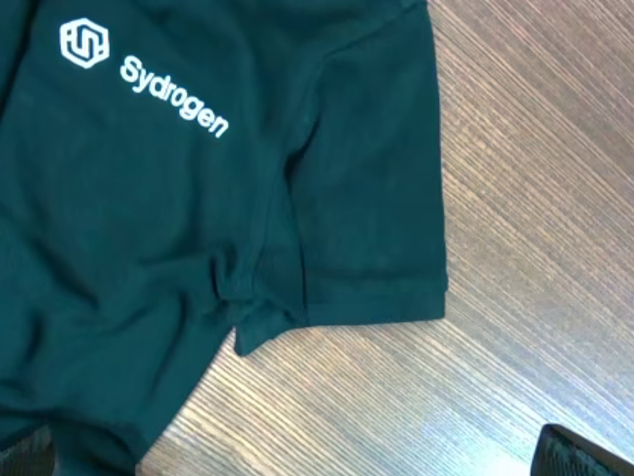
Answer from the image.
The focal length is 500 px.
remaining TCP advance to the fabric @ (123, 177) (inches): 6.6
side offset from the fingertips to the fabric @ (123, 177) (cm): 8.6 left
